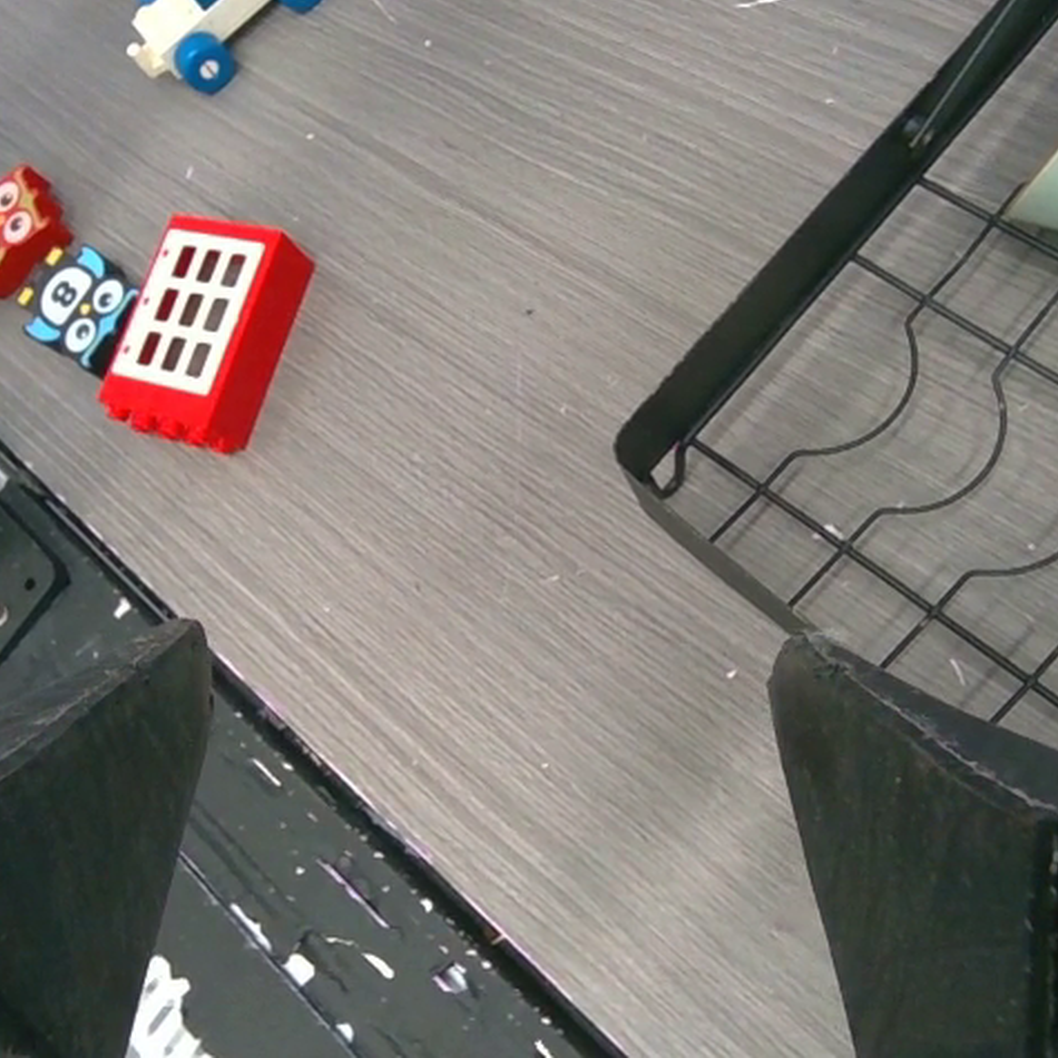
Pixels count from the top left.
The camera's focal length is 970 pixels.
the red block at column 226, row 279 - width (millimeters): 70
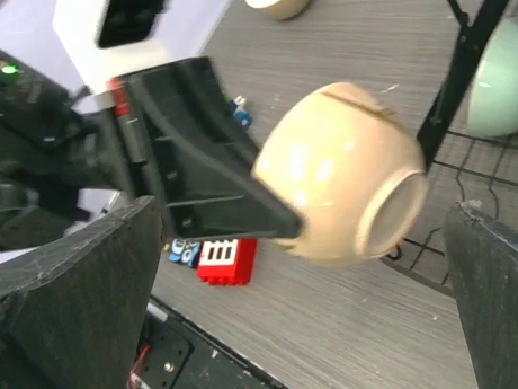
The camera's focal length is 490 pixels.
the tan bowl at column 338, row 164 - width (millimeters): 92
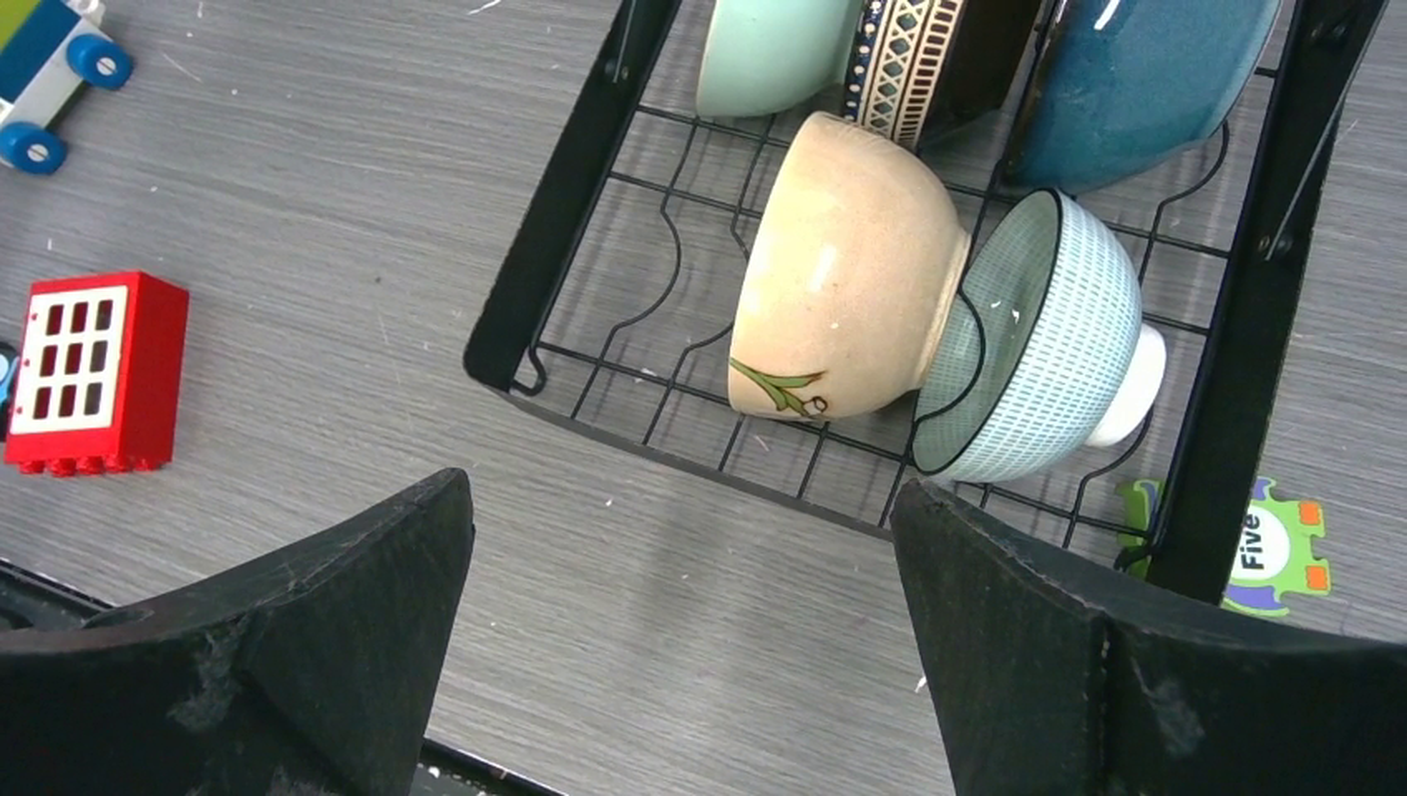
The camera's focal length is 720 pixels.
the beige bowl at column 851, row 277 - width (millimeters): 69
